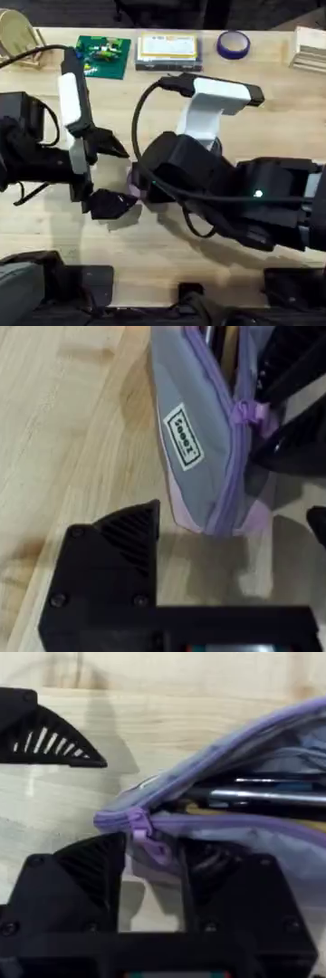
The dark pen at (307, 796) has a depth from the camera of 21.2 cm.
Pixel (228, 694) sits 26.2 cm from the camera.
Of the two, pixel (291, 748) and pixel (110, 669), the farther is pixel (110, 669).
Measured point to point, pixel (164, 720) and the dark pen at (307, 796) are 13.1 cm apart.
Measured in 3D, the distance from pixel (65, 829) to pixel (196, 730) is 15.0 cm.
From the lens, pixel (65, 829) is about 31.0 cm away.
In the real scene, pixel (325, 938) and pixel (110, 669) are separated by 27.9 cm, point to point.
